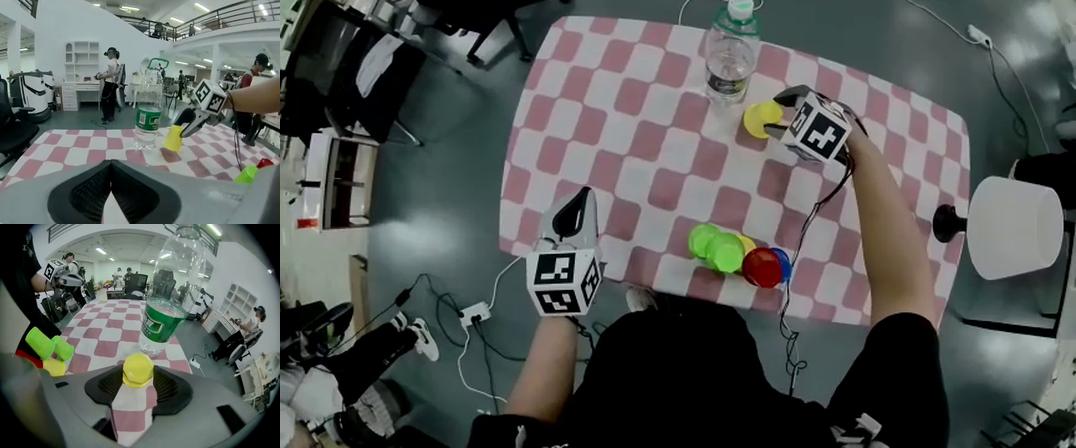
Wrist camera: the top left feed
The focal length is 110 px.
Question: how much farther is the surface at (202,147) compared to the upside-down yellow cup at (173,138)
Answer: ~0.09 m

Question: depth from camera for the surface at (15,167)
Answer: ~0.18 m

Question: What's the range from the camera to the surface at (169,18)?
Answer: ~6.32 m

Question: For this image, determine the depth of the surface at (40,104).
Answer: ~1.65 m

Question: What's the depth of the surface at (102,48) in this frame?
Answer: ~2.70 m

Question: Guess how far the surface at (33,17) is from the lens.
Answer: ~1.46 m

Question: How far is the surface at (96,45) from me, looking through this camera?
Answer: ~2.56 m

